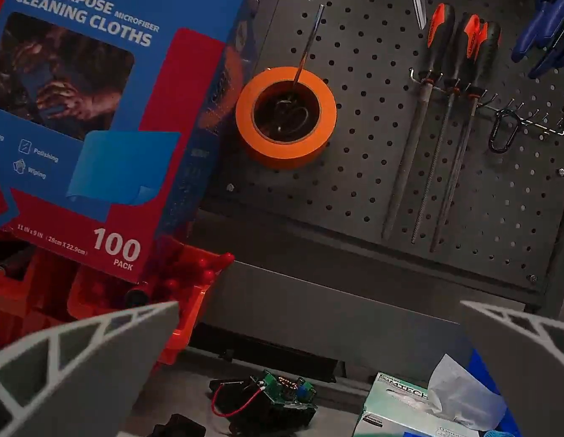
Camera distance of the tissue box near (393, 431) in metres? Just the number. 0.367
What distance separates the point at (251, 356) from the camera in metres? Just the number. 0.598
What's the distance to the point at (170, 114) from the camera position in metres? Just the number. 0.302
